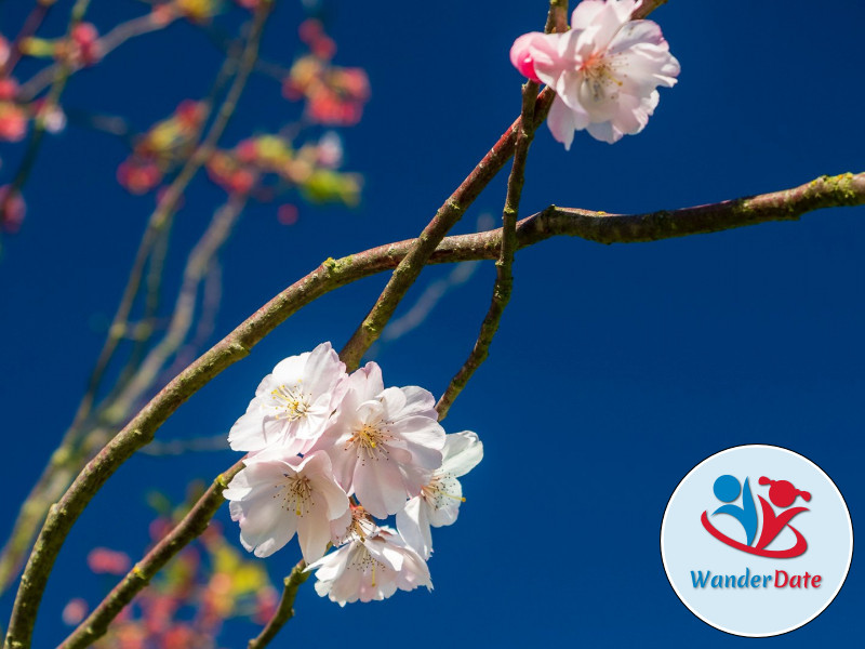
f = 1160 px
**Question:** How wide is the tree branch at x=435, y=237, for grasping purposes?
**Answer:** Best guess: 0.2 inches.

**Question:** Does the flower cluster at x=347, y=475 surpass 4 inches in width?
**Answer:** no

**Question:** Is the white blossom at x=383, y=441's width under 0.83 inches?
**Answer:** no

